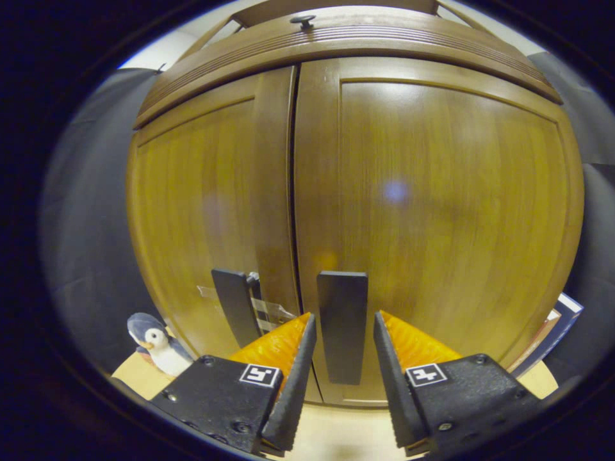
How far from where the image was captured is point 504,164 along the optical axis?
89mm

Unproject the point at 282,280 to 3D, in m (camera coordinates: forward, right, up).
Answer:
(0.171, -0.022, -0.049)

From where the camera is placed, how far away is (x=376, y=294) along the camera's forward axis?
0.476ft

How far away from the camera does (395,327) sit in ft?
0.354

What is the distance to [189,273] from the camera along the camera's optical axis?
0.679 ft

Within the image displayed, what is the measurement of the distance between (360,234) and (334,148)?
7.1cm

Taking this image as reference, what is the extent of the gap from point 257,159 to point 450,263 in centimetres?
17.5

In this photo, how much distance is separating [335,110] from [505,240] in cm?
17.3

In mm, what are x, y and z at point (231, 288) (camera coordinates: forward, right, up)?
(142, -59, -48)

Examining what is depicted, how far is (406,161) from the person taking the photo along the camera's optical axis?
117 mm

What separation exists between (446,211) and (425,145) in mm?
54

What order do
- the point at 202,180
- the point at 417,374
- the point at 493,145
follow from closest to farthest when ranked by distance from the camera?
the point at 417,374, the point at 493,145, the point at 202,180

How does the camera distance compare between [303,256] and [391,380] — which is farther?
[303,256]

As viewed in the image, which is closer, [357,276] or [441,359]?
[441,359]

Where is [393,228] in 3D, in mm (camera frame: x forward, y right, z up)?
(130, 58, 1)

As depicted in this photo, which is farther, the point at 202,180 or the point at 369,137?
the point at 202,180

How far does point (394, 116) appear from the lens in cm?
11.1

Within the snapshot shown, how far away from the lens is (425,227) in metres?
0.122

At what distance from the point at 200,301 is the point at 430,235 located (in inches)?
10.12

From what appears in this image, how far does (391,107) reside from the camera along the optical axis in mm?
110

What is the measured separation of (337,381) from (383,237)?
0.535ft

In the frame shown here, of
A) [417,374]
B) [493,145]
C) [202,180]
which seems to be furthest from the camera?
[202,180]

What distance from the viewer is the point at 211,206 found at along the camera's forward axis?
0.175 meters
